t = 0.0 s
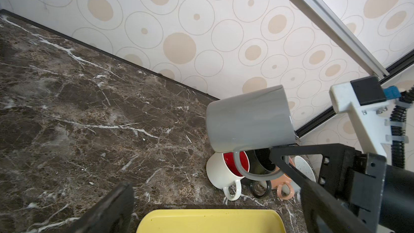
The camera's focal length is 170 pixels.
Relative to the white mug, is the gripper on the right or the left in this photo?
left
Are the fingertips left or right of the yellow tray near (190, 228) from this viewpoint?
right
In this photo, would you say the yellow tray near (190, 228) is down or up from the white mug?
down
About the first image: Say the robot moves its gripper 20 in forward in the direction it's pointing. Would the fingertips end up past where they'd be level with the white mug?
Yes.
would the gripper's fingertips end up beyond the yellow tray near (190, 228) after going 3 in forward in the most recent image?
No.
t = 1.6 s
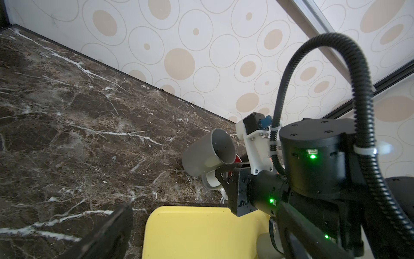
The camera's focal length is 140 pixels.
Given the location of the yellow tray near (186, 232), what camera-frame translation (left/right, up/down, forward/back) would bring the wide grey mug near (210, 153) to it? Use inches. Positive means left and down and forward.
[+2.0, +6.2, +0.5]
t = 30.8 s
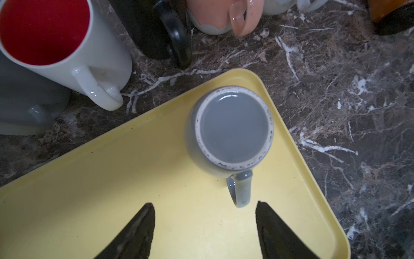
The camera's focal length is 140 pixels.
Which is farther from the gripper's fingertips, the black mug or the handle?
black mug
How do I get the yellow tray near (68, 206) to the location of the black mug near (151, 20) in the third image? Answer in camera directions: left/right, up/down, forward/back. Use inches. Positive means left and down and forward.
[-4.6, -7.5, -1.3]
